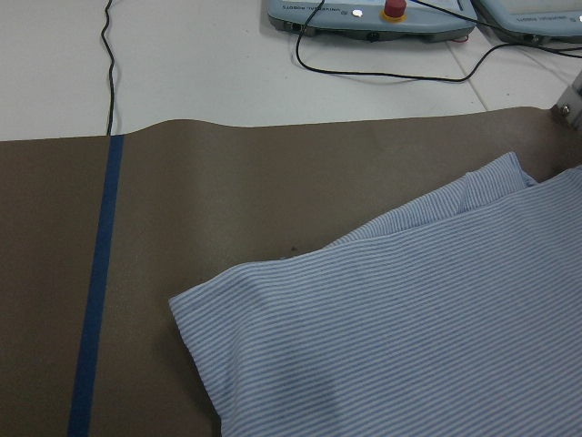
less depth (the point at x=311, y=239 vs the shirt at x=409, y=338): The shirt at x=409, y=338
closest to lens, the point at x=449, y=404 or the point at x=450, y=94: The point at x=449, y=404
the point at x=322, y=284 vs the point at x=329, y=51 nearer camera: The point at x=322, y=284
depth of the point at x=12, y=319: 23.7cm
